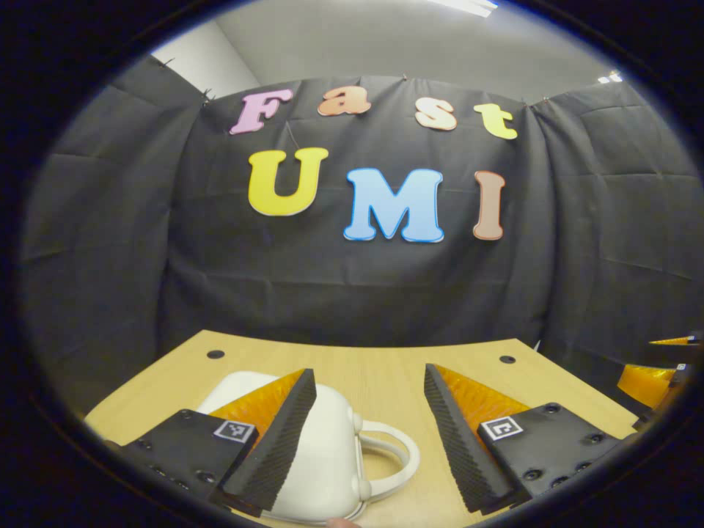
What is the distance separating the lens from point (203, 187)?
0.914 m

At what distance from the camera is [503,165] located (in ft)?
2.542

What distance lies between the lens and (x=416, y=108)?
2.621ft

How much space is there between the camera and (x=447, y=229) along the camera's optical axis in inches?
32.58

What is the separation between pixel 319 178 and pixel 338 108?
426mm

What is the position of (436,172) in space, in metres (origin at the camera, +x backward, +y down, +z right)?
(-0.812, -0.413, 0.329)

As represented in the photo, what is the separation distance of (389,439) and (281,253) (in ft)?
2.612

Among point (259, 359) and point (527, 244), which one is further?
point (527, 244)

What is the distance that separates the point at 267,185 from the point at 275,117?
16.71 inches

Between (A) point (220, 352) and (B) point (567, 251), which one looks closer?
(A) point (220, 352)

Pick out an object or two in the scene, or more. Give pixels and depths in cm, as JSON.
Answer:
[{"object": "booth wall", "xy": [377, 286], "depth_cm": 86.8}, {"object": "wooden table", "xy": [377, 375], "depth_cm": 53.5}]

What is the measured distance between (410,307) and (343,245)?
0.373 metres

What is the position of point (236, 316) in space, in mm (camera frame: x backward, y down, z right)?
(-935, 264, -526)

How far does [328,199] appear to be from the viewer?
0.864 metres

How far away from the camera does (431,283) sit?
84.7 cm

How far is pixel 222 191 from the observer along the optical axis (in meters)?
0.904

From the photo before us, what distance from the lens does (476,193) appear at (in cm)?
80.4

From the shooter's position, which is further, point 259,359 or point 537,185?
point 537,185
